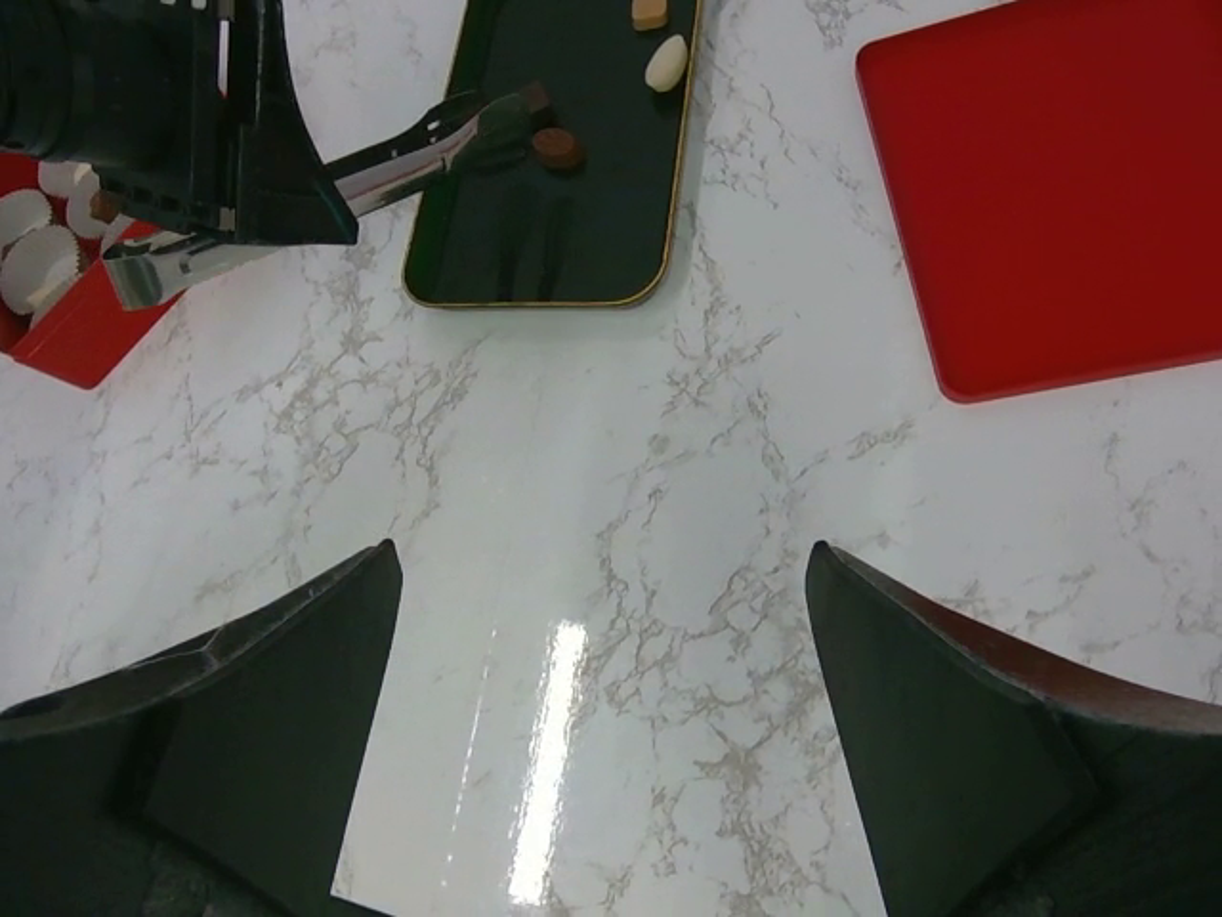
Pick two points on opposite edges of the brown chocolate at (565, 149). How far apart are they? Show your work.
Real size ≈ 3.2 cm
Endpoints: (535, 149), (583, 149)
Size in the image = 583 − 535 = 48 px
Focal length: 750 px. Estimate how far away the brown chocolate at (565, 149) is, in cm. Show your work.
Depth = focal length × real size ÷ size in the image = 750 × 3.2 ÷ 48 = 50.0 cm
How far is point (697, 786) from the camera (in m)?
0.380
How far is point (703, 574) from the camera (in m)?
0.410
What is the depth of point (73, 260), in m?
0.588
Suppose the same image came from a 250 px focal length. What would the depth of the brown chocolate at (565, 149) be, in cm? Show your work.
Depth = focal length × real size ÷ size in the image = 250 × 3.2 ÷ 48 = 16.7 cm
